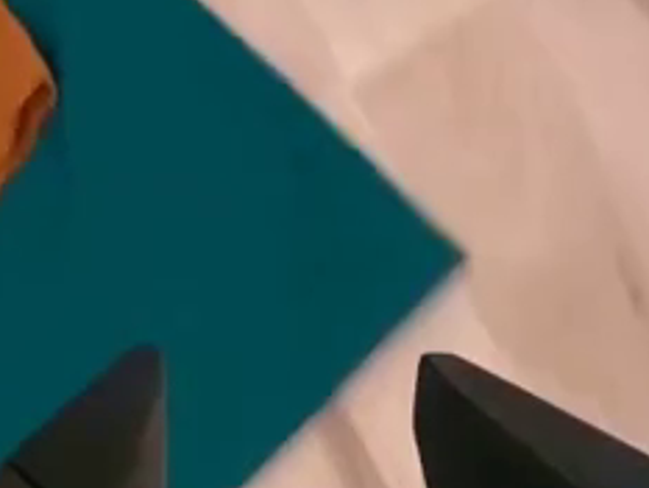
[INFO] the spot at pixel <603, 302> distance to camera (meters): 0.231
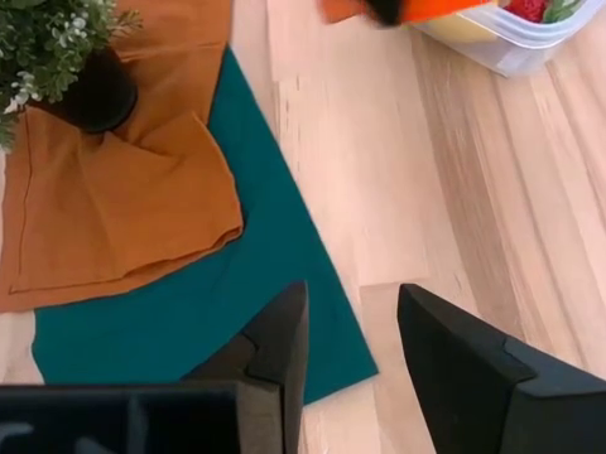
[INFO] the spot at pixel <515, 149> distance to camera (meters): 0.272
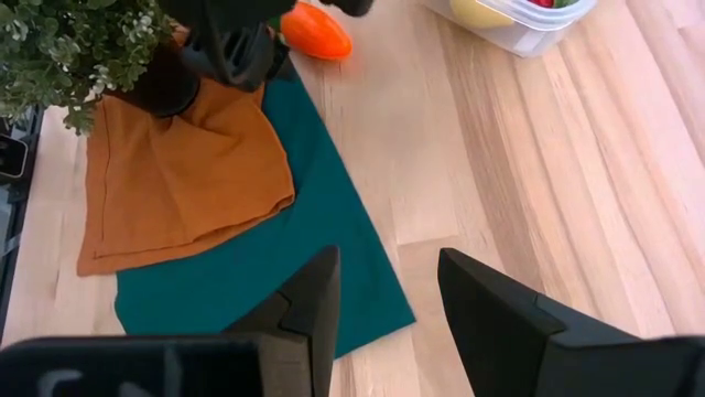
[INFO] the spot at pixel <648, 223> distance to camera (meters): 0.233
